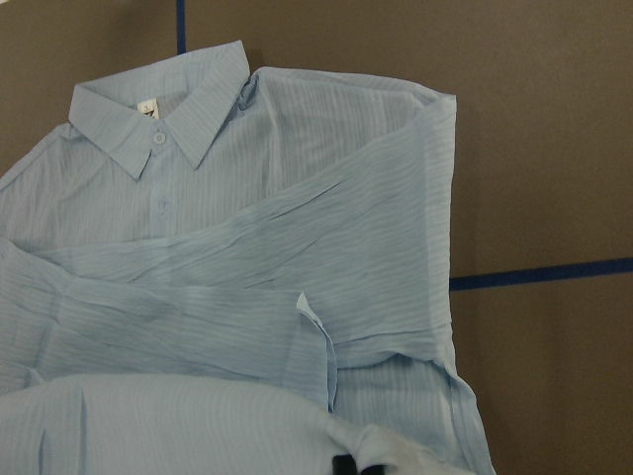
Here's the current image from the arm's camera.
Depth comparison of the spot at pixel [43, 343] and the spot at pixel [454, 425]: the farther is the spot at pixel [43, 343].
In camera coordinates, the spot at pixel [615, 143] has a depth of thirty-two centimetres.
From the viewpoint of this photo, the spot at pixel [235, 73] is forty-two centimetres away.
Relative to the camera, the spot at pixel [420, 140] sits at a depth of thirty-six centimetres.
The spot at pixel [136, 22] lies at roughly forty-nine centimetres from the camera.
